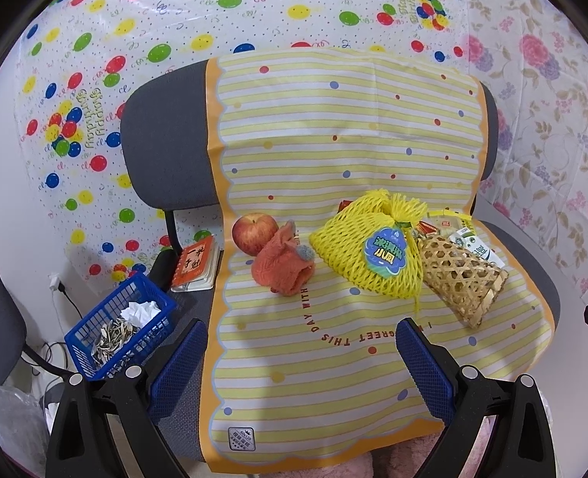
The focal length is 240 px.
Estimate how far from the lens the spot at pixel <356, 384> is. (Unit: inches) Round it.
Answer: 8 inches
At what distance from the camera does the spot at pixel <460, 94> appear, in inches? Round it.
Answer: 14 inches
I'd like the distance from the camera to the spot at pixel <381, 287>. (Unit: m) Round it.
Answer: 0.29 metres
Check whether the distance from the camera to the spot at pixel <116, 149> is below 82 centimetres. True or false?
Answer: true
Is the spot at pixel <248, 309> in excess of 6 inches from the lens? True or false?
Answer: true
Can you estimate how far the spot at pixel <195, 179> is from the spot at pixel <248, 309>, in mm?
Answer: 244 millimetres
